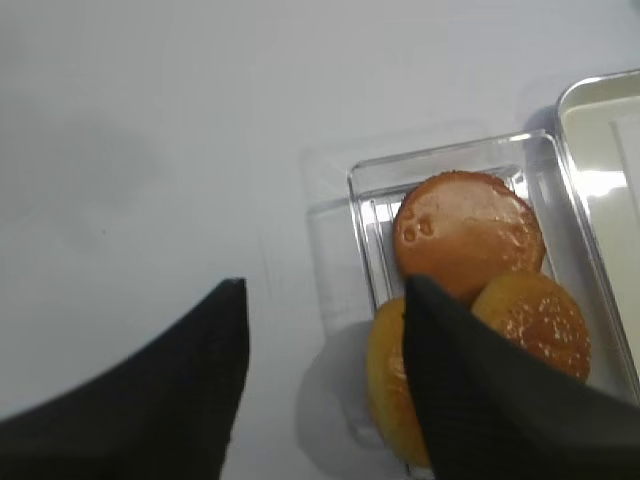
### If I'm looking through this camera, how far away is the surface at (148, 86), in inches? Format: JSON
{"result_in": 15.1}

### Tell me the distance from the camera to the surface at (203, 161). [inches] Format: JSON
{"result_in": 14.5}

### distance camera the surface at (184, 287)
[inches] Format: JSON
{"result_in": 13.6}

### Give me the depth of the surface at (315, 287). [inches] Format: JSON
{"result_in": 13.4}

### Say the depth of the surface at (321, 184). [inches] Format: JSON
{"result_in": 14.1}

